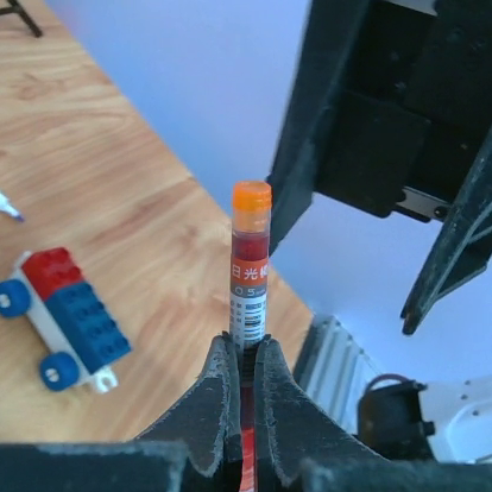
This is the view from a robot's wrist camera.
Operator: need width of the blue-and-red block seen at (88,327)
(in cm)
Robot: 3.4 cm, roughly.
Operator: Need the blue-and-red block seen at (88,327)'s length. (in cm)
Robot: My estimate is 9.3 cm.
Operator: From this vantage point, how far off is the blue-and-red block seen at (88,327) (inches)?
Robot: The depth is 14.3 in.
